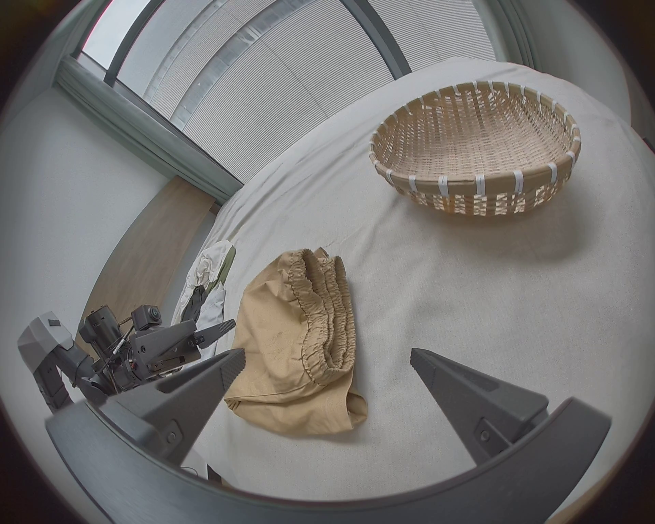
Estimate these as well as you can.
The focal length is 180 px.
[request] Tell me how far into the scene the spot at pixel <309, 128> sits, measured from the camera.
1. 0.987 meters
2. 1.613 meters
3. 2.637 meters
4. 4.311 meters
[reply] 1
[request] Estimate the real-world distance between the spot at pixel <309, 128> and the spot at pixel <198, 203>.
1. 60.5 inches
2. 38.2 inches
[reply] 2
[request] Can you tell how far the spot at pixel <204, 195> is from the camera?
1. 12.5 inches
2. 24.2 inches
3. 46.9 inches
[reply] 3
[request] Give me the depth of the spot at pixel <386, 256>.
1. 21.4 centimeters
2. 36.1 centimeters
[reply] 1
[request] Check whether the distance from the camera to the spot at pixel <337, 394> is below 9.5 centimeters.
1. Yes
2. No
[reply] 2
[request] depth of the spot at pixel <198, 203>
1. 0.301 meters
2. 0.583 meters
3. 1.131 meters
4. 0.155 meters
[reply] 3
